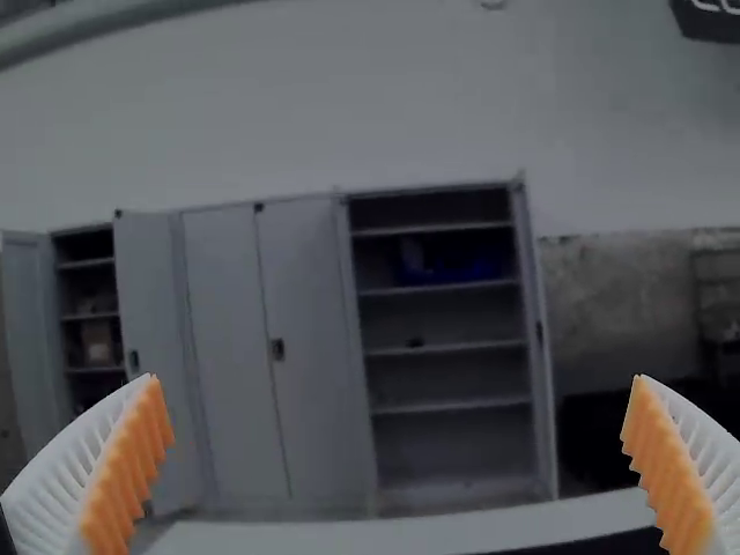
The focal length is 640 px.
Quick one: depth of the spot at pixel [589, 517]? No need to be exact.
~40 inches

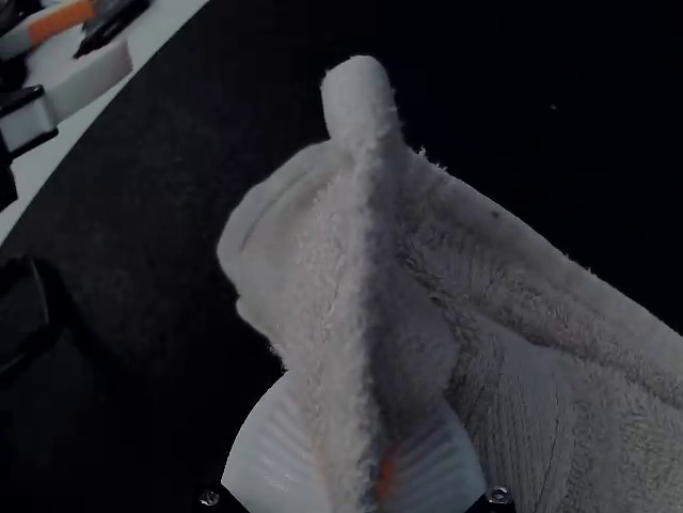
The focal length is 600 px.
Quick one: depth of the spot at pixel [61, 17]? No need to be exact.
~10 inches

